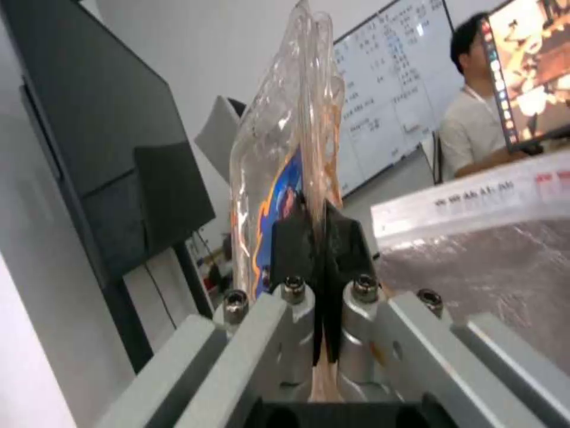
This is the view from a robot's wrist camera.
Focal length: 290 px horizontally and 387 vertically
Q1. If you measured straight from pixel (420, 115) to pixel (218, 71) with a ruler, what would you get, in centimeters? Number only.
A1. 176.5

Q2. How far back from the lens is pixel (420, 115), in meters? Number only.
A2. 2.540

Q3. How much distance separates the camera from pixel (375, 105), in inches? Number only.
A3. 98.8

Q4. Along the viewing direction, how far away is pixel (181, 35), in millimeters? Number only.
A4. 2476

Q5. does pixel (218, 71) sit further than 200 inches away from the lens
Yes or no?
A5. no

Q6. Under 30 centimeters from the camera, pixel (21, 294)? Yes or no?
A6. no

